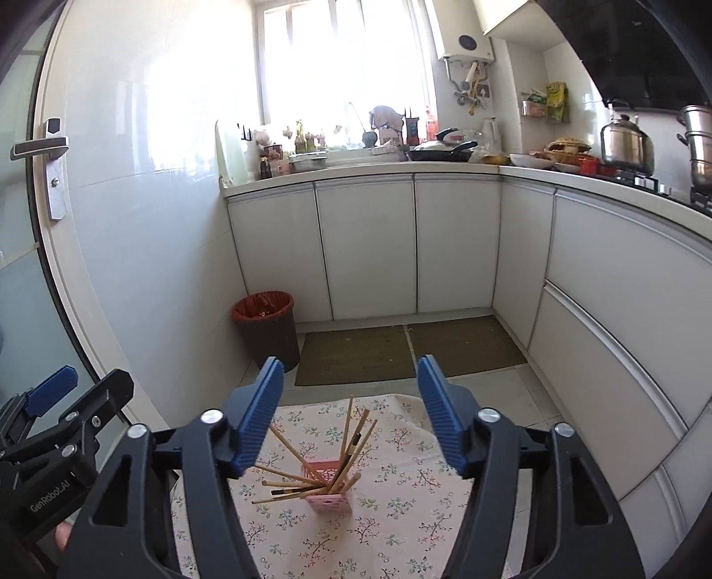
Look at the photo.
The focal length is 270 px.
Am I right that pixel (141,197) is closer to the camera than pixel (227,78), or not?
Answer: Yes
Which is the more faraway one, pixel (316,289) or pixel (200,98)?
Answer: Pixel (316,289)
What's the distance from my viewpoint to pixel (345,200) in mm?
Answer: 1056 mm
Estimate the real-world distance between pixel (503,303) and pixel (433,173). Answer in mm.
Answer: 665 mm
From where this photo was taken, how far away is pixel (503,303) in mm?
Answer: 1132 mm
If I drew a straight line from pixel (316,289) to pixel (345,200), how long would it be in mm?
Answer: 421 mm
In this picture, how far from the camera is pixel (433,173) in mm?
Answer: 996 mm
